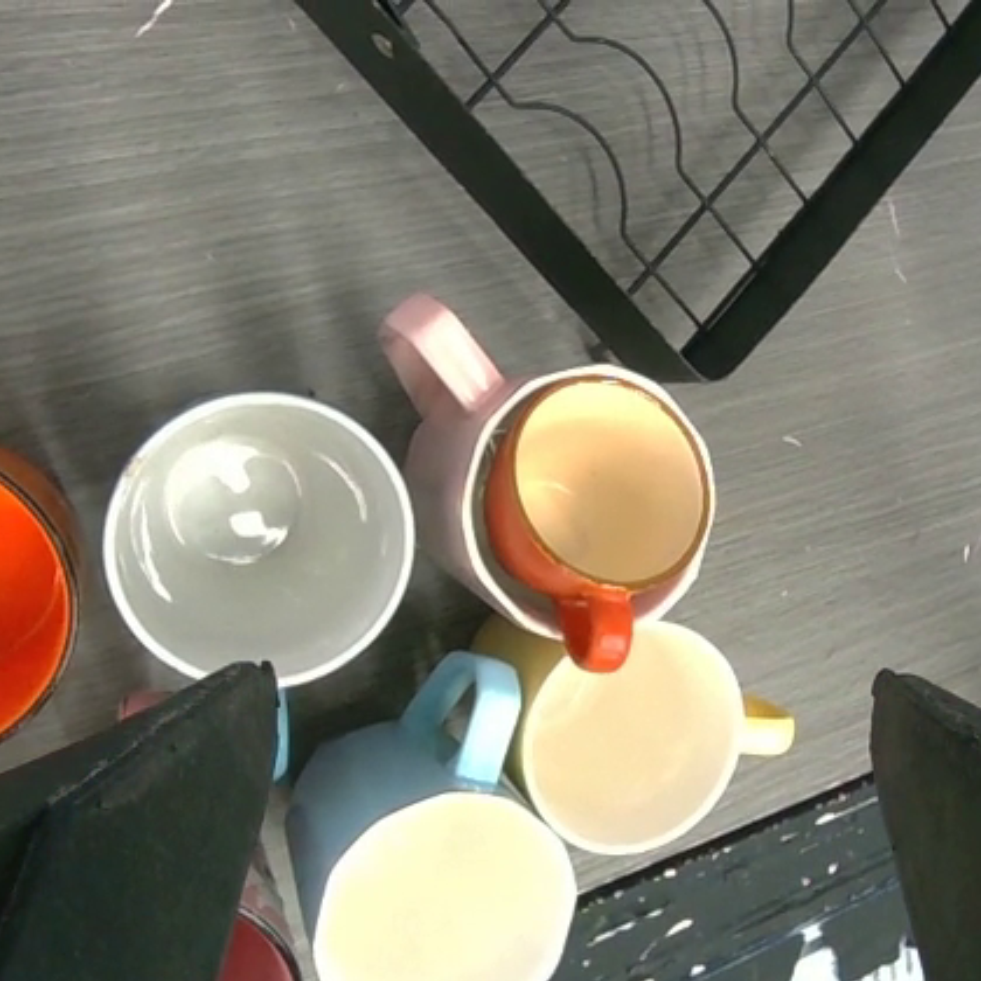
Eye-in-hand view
<question>If this photo were mirrored by mistake, on which side of the pink mug near (468, 398) would the yellow mug near (634, 736) appear, right or left?</question>
<answer>Left.</answer>
<question>Sweeping the gripper from the image's left edge toward its right edge, which object does it meet first, the yellow mug near (634, 736) or the pink mug near (468, 398)?</question>
<answer>The pink mug.</answer>
<question>If this picture were rotated 90 degrees clockwise, which of the pink mug near (468, 398) or the yellow mug near (634, 736) would be further left?</question>
<answer>The yellow mug.</answer>
<question>If the light blue mug near (433, 874) were nudged slightly to the left from the camera's view, would the light blue mug near (433, 874) and the orange mug near (599, 484) end up further apart or closer together?</question>
<answer>Further apart.</answer>
<question>A gripper sweeps horizontally across the image from the right edge to the left edge. Which does it pass first, the light blue mug near (433, 874) or the orange mug near (599, 484)?</question>
<answer>The orange mug.</answer>
